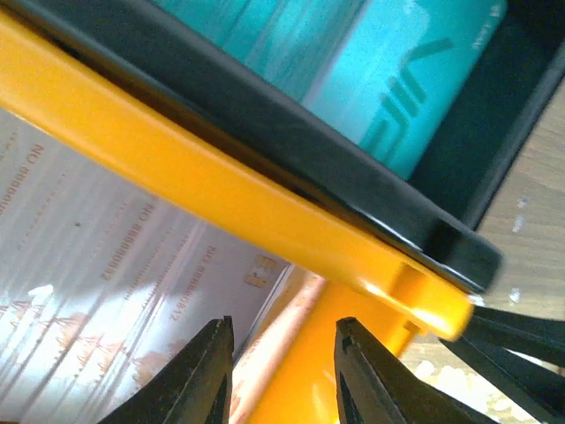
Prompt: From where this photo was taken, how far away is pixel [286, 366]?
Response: approximately 12.4 centimeters

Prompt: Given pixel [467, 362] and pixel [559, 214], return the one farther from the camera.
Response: pixel [559, 214]

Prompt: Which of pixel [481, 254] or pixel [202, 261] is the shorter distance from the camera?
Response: pixel [481, 254]

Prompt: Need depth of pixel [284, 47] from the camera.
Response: approximately 10.1 centimeters

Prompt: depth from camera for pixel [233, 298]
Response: approximately 11.6 centimeters

